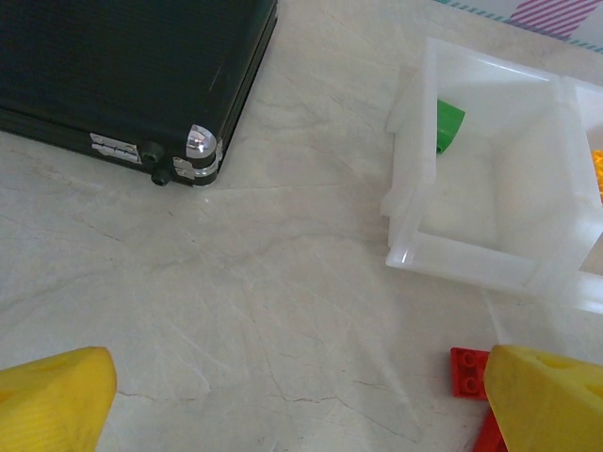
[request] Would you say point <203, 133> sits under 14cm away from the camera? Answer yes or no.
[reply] No
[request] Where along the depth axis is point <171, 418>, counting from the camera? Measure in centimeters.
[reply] Maybe 22.2cm.
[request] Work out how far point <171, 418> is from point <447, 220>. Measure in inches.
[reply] Estimated: 10.1in.
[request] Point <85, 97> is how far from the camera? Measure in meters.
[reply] About 0.229m from the camera.
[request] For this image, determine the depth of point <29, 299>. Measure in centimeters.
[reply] I'd say 23.4cm.
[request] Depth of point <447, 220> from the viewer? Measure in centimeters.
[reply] That's 31.7cm.
